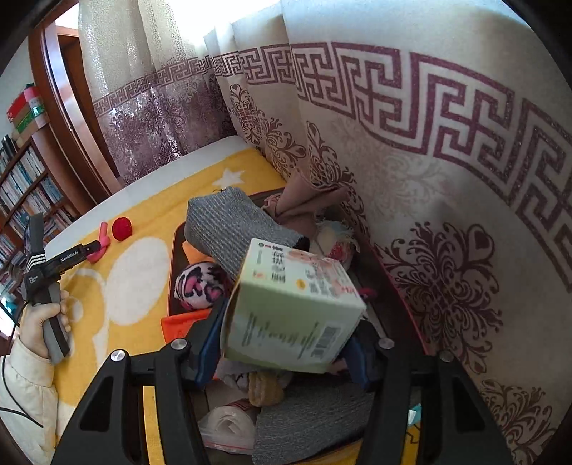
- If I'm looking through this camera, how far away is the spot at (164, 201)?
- About 37.9 centimeters
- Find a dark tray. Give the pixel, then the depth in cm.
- (175, 246), 21.6 centimeters
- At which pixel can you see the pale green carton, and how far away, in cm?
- (289, 307), 7.9 centimeters
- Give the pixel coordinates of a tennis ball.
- Can't see any tennis ball
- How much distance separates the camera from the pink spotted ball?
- About 14.2 centimeters
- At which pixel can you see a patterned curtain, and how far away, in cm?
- (446, 178), 8.5 centimeters
